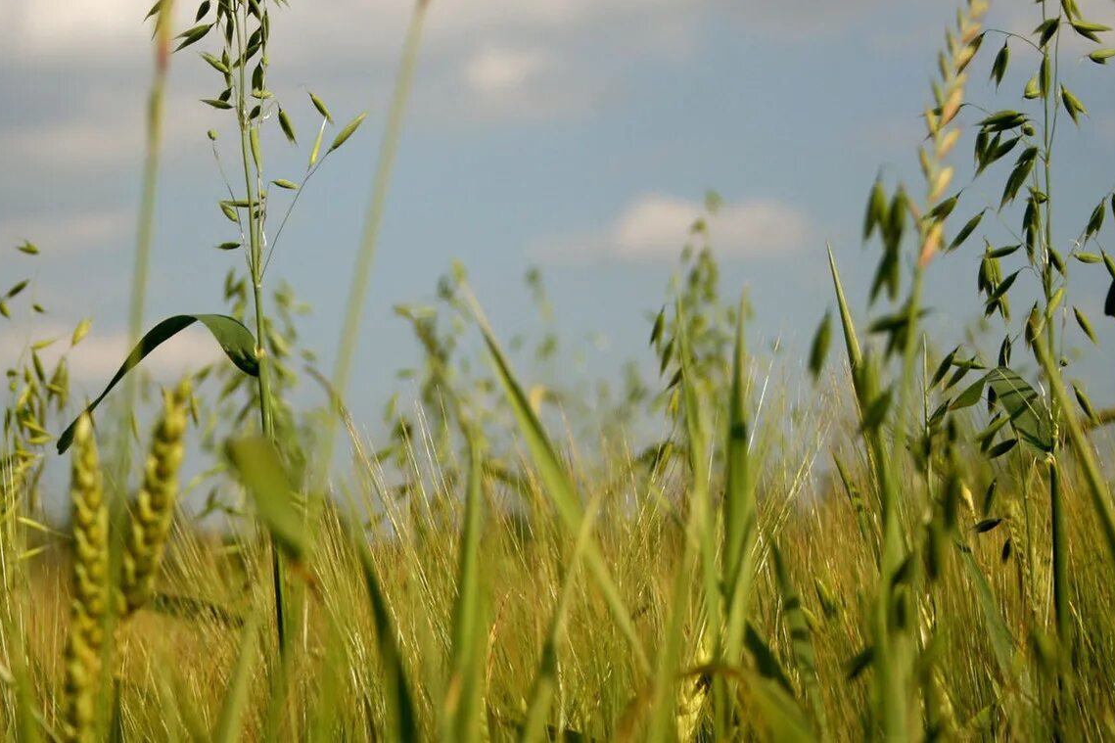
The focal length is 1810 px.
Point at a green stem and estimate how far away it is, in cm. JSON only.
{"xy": [378, 200], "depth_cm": 57.0}
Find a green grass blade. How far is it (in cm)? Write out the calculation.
Position in the image: (558, 488)
Edges: (471, 301), (646, 670)
Apparent size = √((646 − 471)² + (670 − 301)²) = 408 px
Physical size ≈ 15.3 cm
Distance = focal length × physical size ÷ apparent size = 1810 × 15.3 ÷ 408 = 67.9 cm
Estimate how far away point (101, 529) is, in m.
0.60
